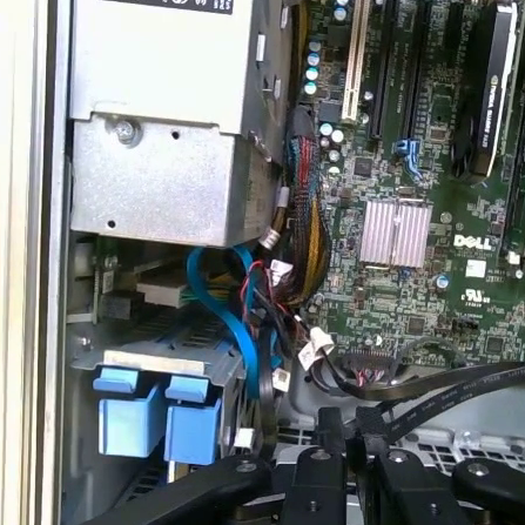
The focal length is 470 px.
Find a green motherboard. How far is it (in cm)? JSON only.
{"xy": [479, 290], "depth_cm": 32.4}
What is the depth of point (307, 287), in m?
0.264
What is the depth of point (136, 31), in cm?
16.9
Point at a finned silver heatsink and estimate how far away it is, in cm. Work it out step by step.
Location: (396, 228)
Endpoints: (363, 229), (427, 238)
Apparent span = sqrt((427 - 363)**2 + (238 - 229)**2) = 65 px
Physical span ~ 4.3 cm
Depth = focal length * physical span / apparent span = 470 * 4.3 / 65 = 31.1 cm
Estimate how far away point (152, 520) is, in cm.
9.0
